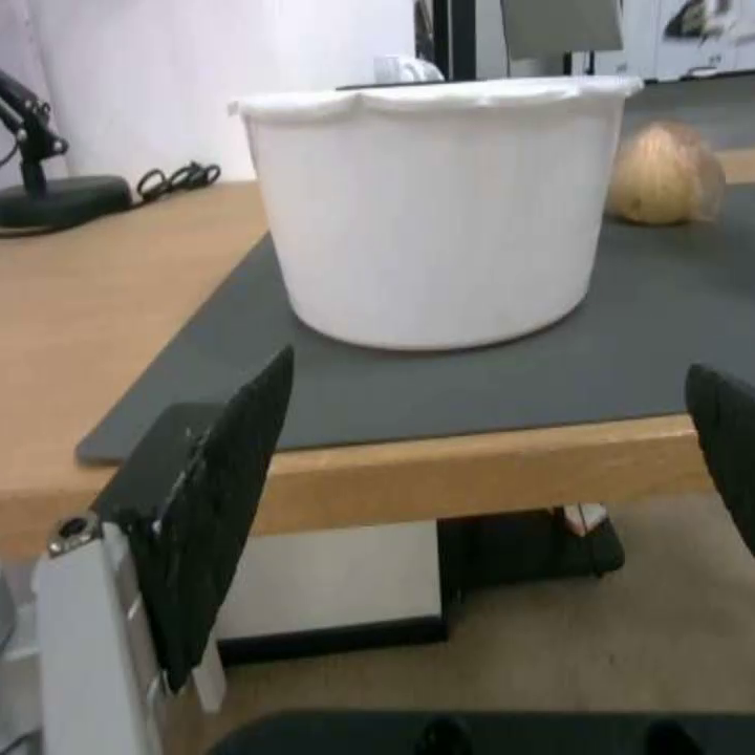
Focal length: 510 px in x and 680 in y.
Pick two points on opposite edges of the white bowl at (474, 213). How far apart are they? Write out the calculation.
Physical size ≈ 17.9 cm
Opposite edges: (270, 226), (602, 206)
Size in the image = √((602 - 270)² + (226 - 206)²) = 333 px
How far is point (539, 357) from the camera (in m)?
0.268
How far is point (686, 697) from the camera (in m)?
0.993
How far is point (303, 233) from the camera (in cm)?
25.0
